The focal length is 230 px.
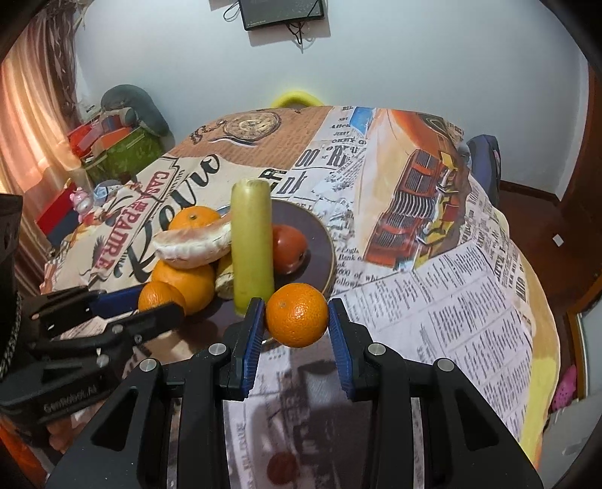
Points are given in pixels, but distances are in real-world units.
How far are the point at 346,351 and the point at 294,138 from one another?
17.20 inches

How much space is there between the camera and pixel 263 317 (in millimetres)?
111

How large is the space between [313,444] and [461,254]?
0.23 m

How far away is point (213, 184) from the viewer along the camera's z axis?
0.37m

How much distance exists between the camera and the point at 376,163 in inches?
12.54

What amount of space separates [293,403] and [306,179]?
0.947 feet

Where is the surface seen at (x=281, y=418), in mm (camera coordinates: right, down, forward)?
(-9, 126, 140)

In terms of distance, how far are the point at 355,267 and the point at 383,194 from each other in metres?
0.12

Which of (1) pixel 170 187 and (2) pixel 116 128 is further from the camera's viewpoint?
(2) pixel 116 128

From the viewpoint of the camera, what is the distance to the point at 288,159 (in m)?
0.39

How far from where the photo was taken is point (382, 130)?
37.5 cm

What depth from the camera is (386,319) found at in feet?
0.60

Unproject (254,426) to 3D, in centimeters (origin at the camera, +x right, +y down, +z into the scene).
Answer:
(-2.9, 13.3, 13.5)

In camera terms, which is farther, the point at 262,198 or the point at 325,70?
the point at 325,70

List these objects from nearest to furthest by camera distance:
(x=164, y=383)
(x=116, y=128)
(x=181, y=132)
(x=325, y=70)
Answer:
(x=164, y=383) < (x=325, y=70) < (x=116, y=128) < (x=181, y=132)

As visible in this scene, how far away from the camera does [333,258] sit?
0.704 ft

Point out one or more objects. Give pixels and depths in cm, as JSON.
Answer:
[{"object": "green cane-like stalk", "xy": [250, 241], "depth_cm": 17.4}, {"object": "tablecloth", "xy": [433, 226], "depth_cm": 23.5}, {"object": "small mandarin", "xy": [160, 297], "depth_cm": 14.0}, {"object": "red fruit", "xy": [288, 245], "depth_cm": 20.6}, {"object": "dark plate", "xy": [320, 241], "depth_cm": 23.4}]

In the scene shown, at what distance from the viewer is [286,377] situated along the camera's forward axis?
0.16m
